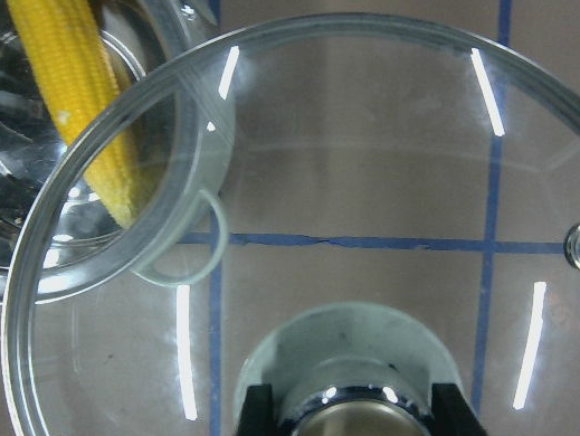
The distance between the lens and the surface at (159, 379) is 45.8 centimetres.
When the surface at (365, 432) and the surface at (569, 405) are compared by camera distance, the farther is the surface at (569, 405).
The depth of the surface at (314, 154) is 42.6 centimetres.
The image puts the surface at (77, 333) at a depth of 42.7 centimetres.
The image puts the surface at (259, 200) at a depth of 43.9 centimetres.
